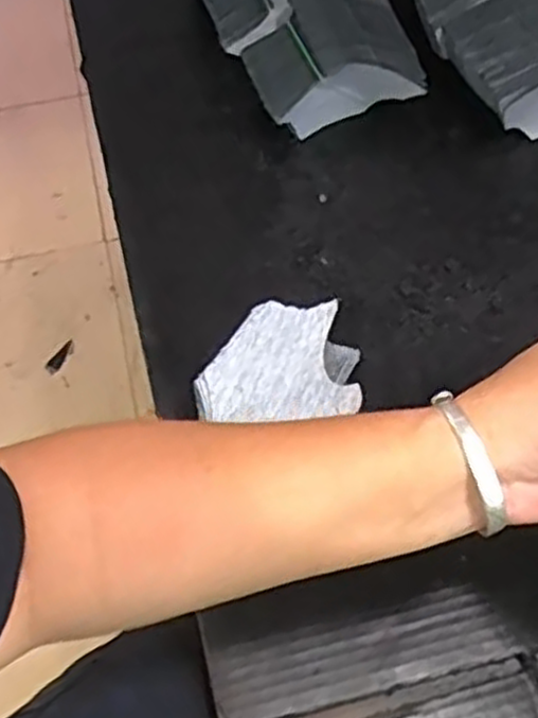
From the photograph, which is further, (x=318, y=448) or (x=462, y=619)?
(x=462, y=619)

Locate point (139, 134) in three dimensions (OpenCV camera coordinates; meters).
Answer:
(-0.128, -0.222, 0.781)

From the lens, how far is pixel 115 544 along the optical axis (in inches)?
12.96

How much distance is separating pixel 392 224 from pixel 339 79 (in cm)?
14.2

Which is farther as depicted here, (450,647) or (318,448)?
(450,647)

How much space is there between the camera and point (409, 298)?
2.246 feet

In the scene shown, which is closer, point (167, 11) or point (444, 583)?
point (444, 583)

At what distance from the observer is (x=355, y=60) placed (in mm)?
715

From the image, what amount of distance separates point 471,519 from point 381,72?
0.511 metres

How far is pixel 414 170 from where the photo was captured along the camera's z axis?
0.759 meters

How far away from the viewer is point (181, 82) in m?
0.796

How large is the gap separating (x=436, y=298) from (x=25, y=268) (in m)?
1.170

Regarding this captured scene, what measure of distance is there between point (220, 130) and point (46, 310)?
932 millimetres

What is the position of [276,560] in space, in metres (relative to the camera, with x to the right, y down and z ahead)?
(0.003, 0.084, 0.342)

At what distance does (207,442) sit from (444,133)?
0.538 meters

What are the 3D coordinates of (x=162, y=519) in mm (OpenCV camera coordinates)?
(-44, 65, 332)

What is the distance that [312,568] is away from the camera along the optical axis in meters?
0.352

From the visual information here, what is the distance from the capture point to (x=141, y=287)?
27.00 inches

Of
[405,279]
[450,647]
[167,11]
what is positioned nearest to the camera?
[450,647]

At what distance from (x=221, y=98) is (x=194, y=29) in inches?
3.65

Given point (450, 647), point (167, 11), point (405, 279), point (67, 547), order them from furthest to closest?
point (167, 11) > point (405, 279) > point (450, 647) > point (67, 547)

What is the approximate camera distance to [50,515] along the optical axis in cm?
33.2

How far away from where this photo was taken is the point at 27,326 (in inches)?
63.15
